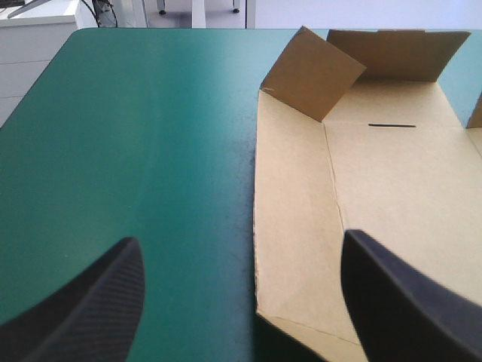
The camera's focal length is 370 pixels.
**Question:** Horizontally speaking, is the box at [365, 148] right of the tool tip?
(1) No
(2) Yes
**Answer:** 2

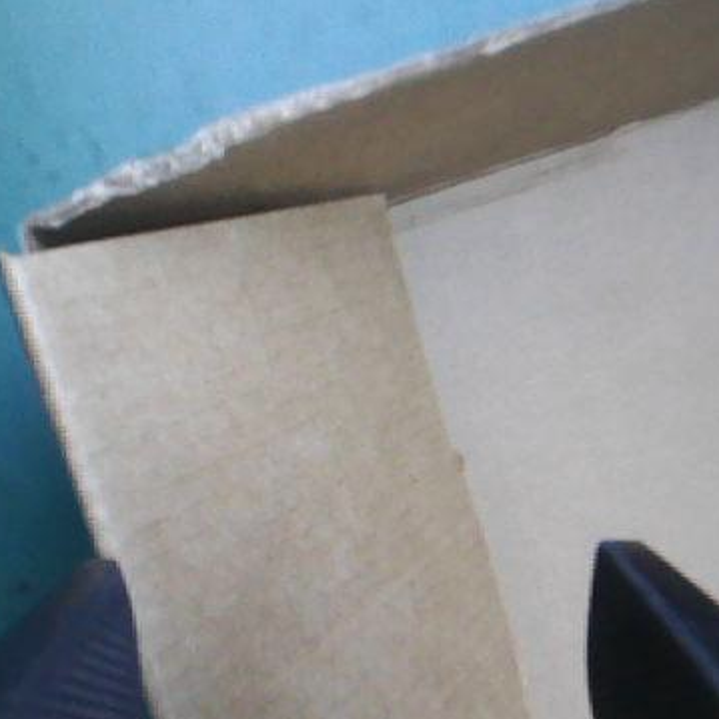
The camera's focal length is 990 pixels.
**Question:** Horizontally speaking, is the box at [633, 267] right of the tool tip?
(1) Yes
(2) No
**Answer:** 1

